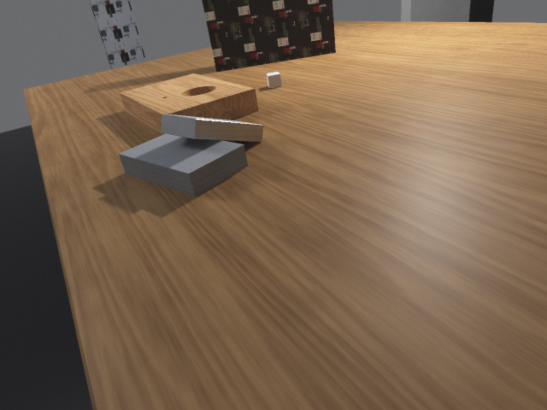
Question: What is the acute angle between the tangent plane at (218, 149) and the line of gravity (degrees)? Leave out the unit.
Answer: 90

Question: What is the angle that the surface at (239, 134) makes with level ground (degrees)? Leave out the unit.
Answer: 90

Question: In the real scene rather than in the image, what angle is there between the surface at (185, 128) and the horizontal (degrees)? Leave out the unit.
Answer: 68

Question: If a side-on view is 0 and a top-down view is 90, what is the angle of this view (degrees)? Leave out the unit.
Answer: 29

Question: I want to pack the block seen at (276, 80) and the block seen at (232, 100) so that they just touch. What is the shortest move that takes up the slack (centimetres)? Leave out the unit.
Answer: 7.5

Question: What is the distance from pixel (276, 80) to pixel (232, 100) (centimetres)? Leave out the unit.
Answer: 14.9

